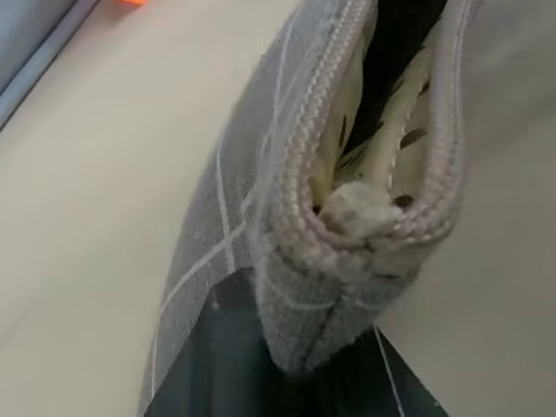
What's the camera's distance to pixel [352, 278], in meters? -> Its depth is about 0.060 meters.
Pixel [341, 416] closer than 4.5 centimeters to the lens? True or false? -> False
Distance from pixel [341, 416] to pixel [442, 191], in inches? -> It comes to 1.0 inches.
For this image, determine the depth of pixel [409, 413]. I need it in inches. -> Its depth is about 2.5 inches.
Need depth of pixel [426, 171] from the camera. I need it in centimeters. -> 6.6 centimeters.
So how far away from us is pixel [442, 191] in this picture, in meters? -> 0.064 meters or so.
